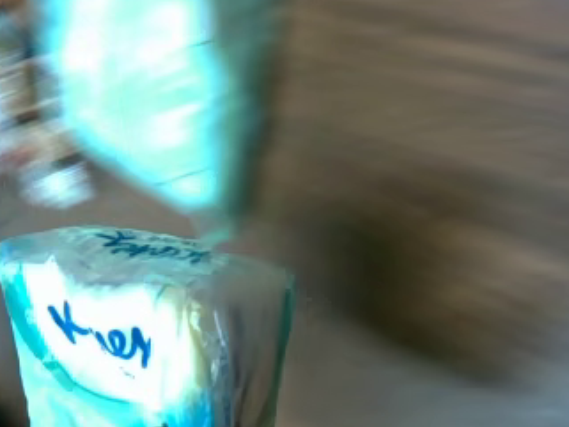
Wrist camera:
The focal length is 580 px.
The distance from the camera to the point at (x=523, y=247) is 11.0 cm.
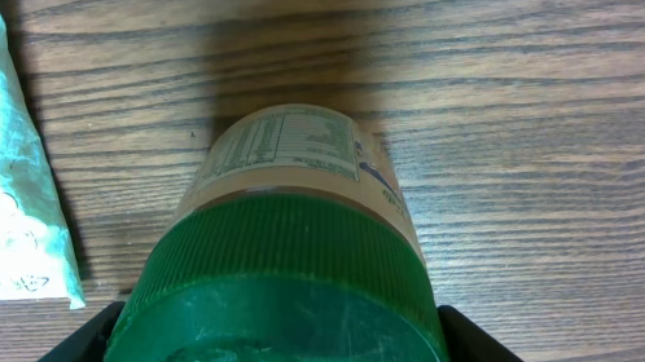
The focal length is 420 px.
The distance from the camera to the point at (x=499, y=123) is 14.1 cm.
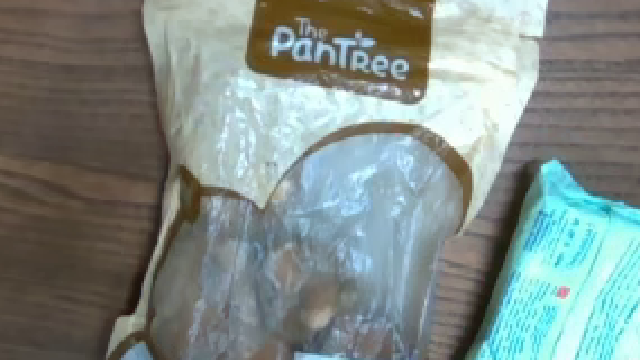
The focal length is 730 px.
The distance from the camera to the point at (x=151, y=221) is 31.0 cm.
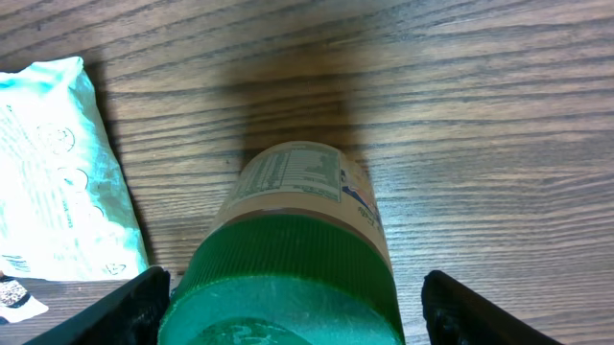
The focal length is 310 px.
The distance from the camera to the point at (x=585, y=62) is 11.9 cm.
